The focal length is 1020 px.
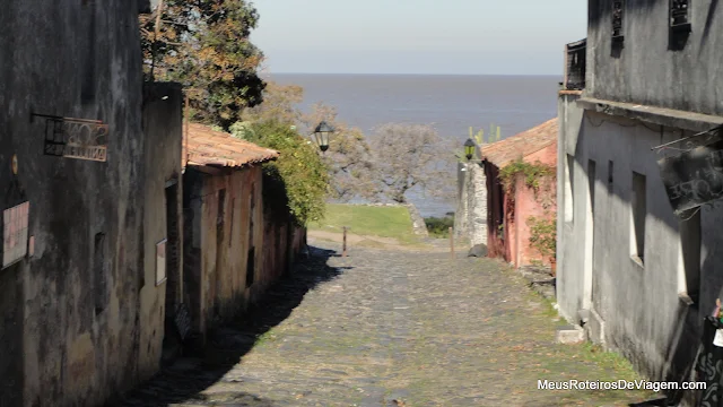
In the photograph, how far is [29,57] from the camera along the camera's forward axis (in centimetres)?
838

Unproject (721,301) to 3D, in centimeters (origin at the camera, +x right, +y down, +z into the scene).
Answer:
(330, 90, 933)

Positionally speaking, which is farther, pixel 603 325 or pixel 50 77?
pixel 603 325

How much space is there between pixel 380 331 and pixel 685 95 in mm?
9314

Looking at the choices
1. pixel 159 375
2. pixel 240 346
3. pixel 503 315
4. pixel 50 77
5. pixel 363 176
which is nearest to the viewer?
pixel 50 77

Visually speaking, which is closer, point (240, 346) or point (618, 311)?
point (618, 311)

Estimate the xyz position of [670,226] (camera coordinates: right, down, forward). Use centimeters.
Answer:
(340, 25, 1116)

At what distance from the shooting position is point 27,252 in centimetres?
852

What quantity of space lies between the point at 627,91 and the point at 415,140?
53.7 metres

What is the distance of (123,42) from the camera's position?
1143 cm

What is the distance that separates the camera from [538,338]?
55.0 feet

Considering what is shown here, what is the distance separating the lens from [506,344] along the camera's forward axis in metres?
16.5

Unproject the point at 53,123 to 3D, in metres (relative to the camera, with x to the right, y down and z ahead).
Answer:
(-2.69, -0.70, 8.89)

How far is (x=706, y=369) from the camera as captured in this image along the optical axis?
9.60 m

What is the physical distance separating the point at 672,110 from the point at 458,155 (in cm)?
3050

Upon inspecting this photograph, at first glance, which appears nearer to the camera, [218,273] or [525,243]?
[218,273]

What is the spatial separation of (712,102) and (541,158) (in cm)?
1594

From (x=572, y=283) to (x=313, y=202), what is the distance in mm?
7613

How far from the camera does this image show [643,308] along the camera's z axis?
12461 mm

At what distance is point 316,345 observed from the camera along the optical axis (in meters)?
17.0

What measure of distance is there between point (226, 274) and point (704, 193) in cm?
1076

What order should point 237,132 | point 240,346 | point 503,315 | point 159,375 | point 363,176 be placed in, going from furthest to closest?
point 363,176 → point 237,132 → point 503,315 → point 240,346 → point 159,375

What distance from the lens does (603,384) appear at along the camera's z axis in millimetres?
12156
